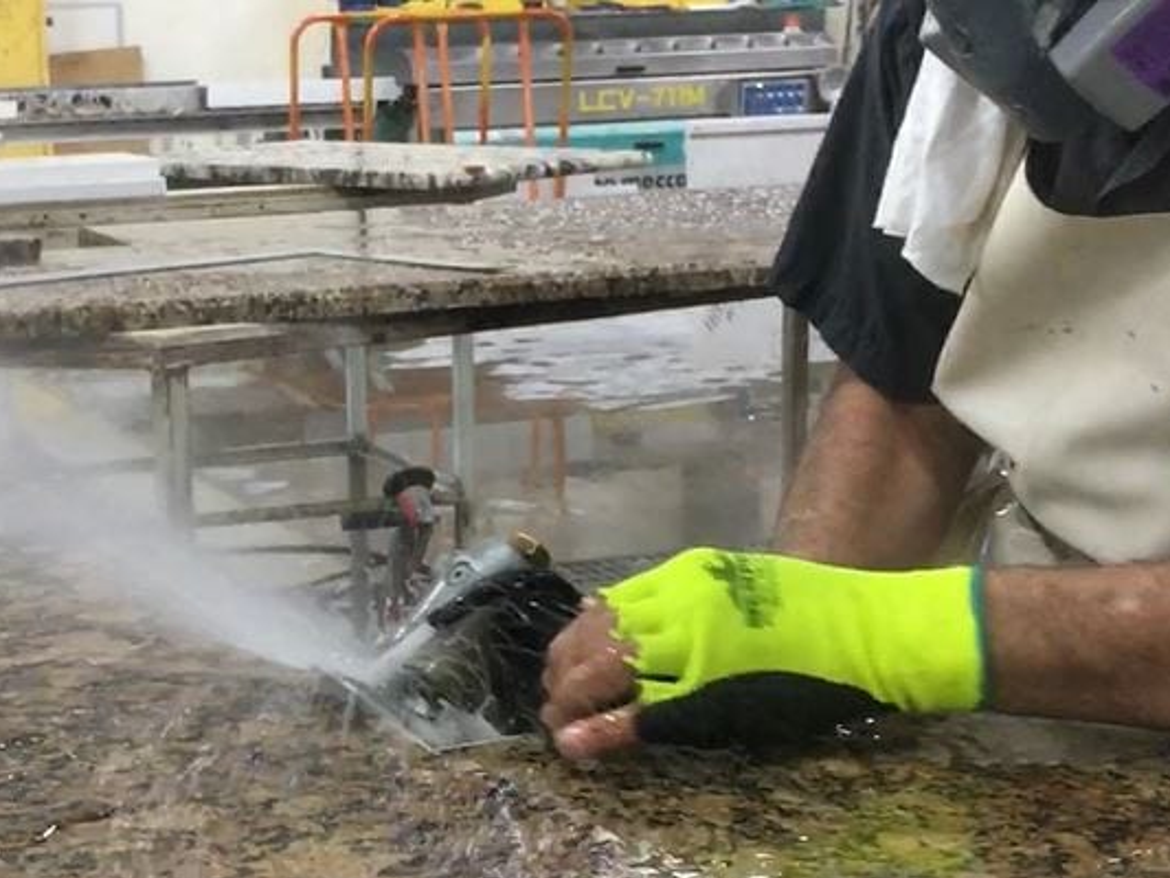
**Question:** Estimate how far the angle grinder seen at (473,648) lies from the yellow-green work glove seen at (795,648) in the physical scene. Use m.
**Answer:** 0.18 meters

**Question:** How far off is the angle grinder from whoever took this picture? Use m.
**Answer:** 1.55 meters

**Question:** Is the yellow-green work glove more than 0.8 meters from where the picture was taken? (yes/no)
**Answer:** Yes

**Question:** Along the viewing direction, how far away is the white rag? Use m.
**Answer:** 1.70 meters

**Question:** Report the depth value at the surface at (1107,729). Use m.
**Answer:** 1.49 meters

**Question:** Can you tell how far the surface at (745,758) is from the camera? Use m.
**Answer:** 1.45 meters

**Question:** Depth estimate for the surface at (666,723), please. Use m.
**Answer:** 1.45 meters

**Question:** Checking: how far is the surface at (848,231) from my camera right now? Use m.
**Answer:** 1.86 meters

